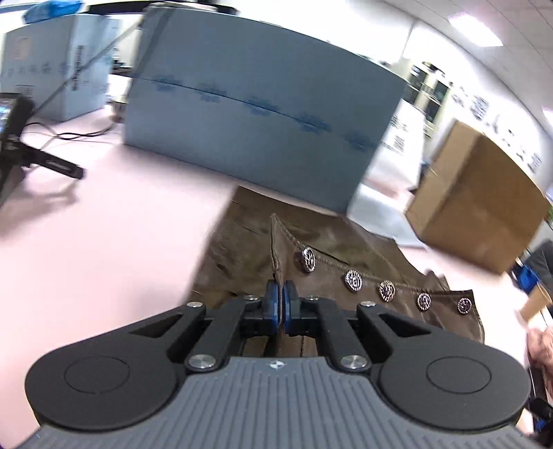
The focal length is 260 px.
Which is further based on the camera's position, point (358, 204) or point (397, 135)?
point (397, 135)

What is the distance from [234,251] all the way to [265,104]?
0.244 m

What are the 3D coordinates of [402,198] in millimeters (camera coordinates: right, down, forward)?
(374, -76, 715)

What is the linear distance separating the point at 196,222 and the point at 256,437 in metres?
0.323

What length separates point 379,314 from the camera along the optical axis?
0.269 feet

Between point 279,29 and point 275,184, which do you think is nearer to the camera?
point 279,29

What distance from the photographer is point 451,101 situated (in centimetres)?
308.9

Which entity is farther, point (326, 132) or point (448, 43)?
point (448, 43)

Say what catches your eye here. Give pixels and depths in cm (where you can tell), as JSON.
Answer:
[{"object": "pink tabletop", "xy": [104, 249], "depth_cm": 24.5}, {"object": "brown cardboard box", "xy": [480, 204], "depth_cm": 45.4}, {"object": "grey-blue carton", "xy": [263, 114], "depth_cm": 40.0}, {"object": "brown leather garment", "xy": [332, 276]}]

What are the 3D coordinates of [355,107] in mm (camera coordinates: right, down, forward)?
(125, -189, 379)

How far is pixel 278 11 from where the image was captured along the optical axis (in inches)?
114.13

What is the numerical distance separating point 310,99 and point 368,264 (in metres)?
0.274

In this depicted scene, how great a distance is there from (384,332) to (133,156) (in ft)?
1.612

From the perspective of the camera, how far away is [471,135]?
406 millimetres

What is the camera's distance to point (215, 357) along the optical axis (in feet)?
0.204

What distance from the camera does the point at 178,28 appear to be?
0.317m

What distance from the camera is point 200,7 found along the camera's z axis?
0.317m

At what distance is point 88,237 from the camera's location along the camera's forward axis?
24.8 cm
